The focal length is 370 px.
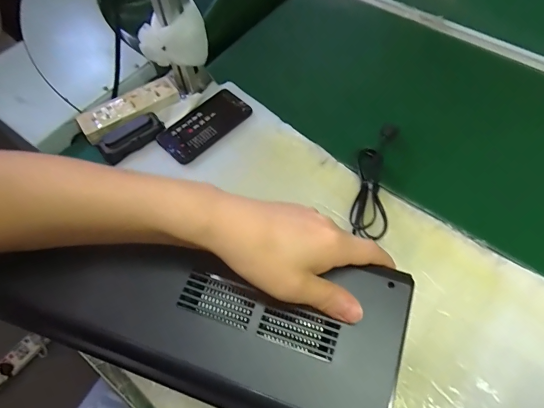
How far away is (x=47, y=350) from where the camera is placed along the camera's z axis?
122.5 cm

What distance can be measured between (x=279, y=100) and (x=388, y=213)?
0.462m

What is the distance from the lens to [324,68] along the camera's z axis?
2.906ft

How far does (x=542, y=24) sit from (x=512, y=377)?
87.0cm

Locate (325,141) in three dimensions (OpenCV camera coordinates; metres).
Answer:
(0.147, -0.171, 1.013)

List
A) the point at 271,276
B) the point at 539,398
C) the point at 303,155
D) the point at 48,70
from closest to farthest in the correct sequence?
1. the point at 271,276
2. the point at 539,398
3. the point at 303,155
4. the point at 48,70

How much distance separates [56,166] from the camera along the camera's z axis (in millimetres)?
267

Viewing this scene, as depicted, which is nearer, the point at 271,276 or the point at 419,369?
the point at 271,276

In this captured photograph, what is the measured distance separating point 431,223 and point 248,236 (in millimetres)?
359

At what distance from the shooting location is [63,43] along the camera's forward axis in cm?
72.7

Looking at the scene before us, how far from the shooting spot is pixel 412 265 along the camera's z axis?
486mm

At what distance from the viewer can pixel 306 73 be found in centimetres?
87.1

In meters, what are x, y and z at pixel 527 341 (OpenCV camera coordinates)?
(0.307, 0.166, 0.446)

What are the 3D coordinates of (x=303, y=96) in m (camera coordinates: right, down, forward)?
(0.076, -0.258, 0.893)

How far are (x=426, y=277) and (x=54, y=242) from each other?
423mm

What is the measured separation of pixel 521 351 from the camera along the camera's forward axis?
1.448 ft

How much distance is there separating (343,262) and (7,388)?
136.4cm

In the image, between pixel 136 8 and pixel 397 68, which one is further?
pixel 397 68

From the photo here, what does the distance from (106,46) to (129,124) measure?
0.305 metres

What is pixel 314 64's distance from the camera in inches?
34.31

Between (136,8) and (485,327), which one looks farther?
(136,8)

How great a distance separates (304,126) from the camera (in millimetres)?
953

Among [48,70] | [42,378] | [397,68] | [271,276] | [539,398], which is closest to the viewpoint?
[271,276]
